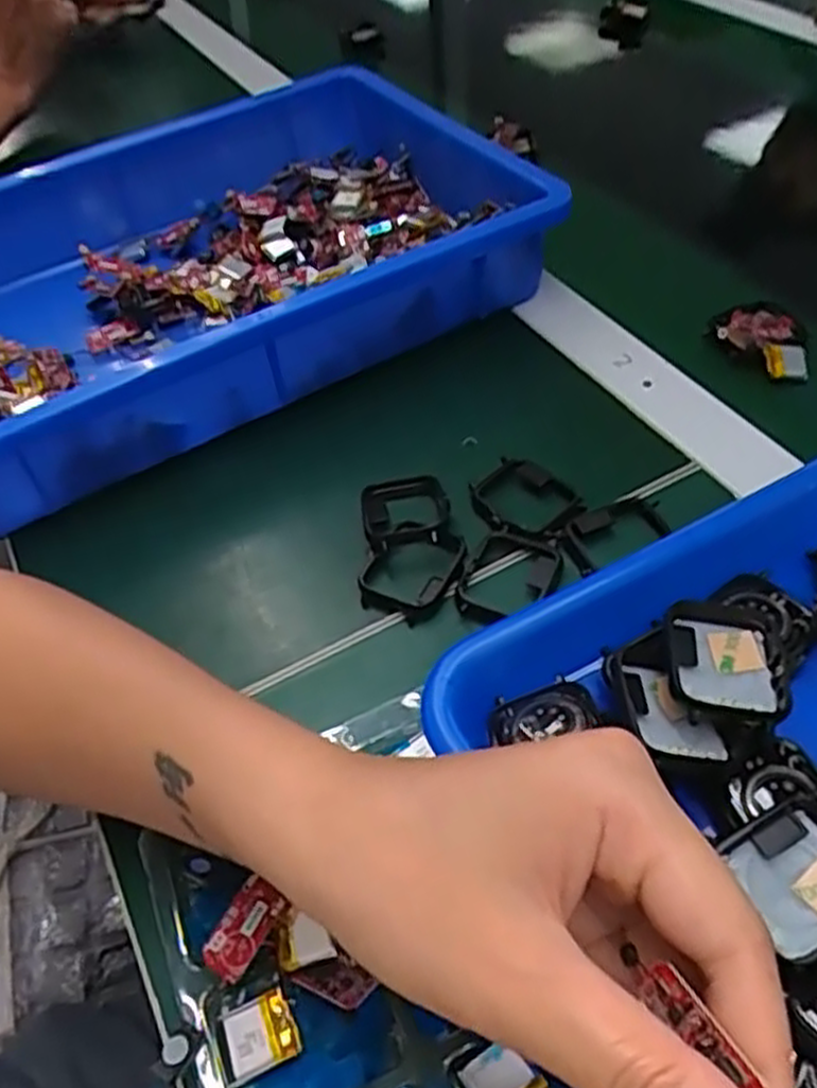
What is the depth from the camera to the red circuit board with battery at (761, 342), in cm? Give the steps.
Opposite edges: (714, 319), (806, 380)
Real size across the line of sight: about 5.7 cm
Size in the image = sqrt((806 - 714)^2 + (380 - 319)^2) = 110 px
Focal length: about 830 px
Distance = focal length * real size / size in the image = 830 * 5.7 / 110 = 43.0 cm
